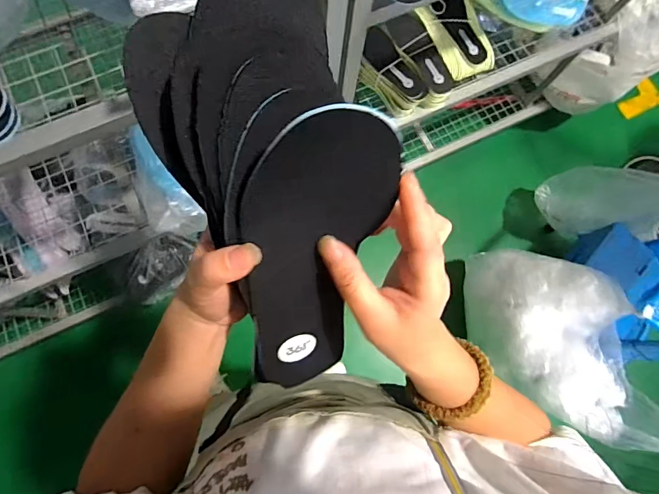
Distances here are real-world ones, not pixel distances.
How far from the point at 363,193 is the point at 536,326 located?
2.859 feet

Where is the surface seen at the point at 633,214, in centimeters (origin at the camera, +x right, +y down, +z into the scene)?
(86.5, -9.5, 117.5)

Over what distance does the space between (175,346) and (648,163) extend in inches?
66.56

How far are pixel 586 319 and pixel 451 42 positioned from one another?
0.660m

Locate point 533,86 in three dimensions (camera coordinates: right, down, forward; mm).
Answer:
(635, -500, 1269)

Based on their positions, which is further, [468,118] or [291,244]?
[468,118]

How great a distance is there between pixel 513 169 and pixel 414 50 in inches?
29.01

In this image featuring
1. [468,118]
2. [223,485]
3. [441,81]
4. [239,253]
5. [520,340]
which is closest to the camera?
[239,253]

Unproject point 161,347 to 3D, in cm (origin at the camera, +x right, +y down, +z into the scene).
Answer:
(-12.2, 7.3, 29.8)

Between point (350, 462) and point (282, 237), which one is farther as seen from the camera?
point (350, 462)

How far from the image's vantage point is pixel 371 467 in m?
0.269

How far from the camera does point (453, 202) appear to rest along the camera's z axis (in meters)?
1.427

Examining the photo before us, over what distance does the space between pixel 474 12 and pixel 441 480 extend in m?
0.891

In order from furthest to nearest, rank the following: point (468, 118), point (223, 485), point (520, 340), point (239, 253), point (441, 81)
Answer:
point (468, 118)
point (520, 340)
point (441, 81)
point (223, 485)
point (239, 253)

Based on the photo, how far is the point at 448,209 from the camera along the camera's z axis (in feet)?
4.712

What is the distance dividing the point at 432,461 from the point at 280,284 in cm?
15.6

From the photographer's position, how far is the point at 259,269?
23.8 cm

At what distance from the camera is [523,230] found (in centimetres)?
141.3

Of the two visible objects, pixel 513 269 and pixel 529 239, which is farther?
pixel 529 239

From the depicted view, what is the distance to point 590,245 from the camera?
3.822ft

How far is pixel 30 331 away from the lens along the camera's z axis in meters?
1.083

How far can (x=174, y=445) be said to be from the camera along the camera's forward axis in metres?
0.318

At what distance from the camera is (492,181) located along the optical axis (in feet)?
4.598
